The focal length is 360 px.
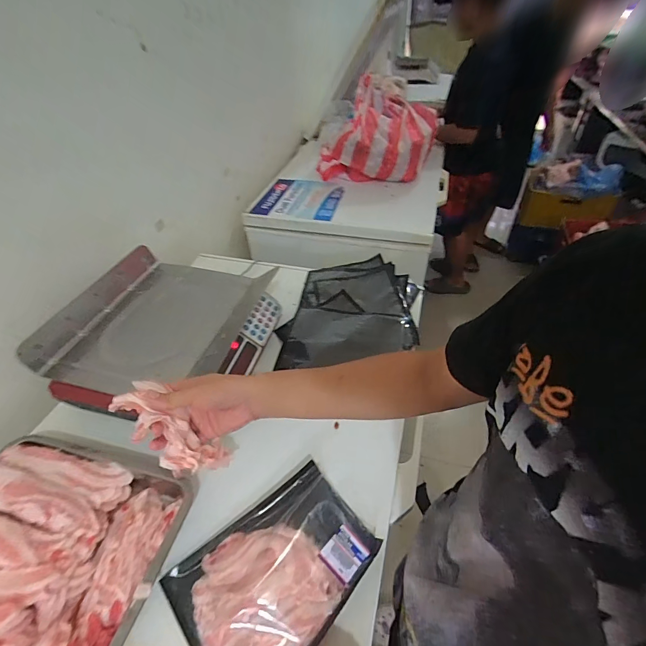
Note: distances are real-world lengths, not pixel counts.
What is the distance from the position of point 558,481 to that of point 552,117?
272.3 cm

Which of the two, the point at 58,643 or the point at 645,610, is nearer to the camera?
the point at 645,610

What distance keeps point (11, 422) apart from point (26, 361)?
137 millimetres

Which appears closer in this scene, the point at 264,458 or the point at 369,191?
the point at 264,458

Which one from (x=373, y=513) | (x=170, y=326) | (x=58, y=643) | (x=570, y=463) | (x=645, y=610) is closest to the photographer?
(x=645, y=610)

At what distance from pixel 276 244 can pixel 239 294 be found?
0.56 meters

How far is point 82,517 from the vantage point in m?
0.49

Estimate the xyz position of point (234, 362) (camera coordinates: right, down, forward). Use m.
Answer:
(-0.172, 0.076, 0.691)

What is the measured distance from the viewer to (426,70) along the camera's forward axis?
6.890 ft

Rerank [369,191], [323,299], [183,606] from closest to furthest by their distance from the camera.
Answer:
1. [183,606]
2. [323,299]
3. [369,191]

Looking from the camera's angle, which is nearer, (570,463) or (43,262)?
(570,463)

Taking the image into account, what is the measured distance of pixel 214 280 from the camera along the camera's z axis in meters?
0.79

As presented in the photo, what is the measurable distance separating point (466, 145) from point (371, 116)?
0.54m

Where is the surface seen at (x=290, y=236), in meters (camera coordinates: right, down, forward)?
(-0.111, -0.292, 1.214)

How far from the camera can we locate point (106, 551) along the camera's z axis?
47.4 cm

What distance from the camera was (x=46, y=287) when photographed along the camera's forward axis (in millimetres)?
752

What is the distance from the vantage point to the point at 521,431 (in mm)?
269

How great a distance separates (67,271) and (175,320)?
11.04 inches

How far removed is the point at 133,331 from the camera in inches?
27.59

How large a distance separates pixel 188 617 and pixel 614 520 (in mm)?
490

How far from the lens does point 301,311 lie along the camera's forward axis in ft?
2.76

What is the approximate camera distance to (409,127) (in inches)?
46.69

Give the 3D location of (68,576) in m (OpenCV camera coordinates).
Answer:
(-0.326, 0.324, 0.458)
